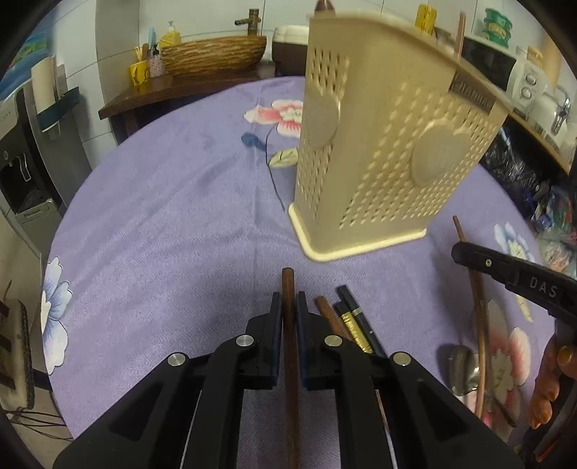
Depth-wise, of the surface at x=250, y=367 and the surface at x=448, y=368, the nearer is the surface at x=250, y=367.
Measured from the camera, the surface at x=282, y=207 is 18.9 cm away.
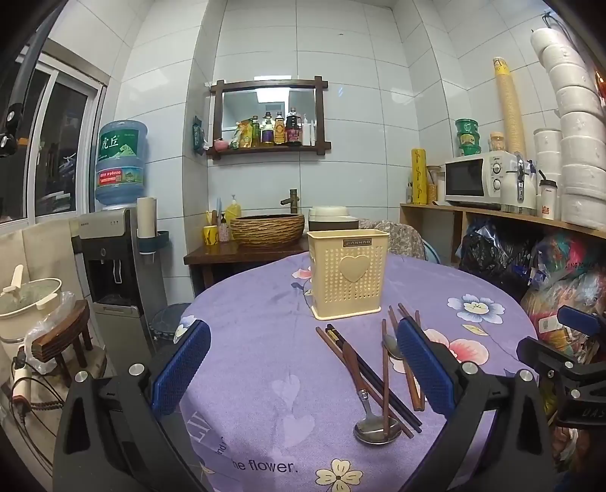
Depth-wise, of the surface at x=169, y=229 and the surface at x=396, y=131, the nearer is the surface at x=169, y=229.
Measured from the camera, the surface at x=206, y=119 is 121.0 cm away.
